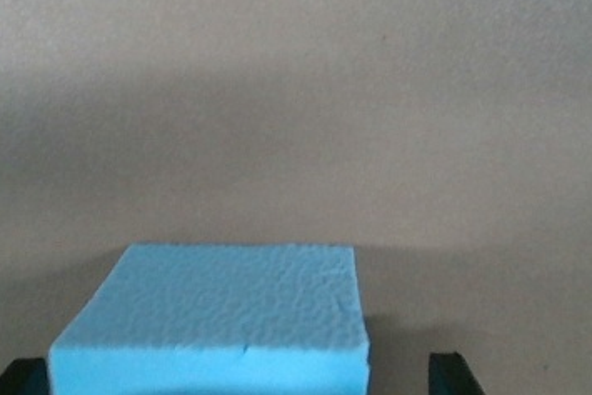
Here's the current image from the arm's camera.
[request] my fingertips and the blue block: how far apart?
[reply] ~5.1 centimeters
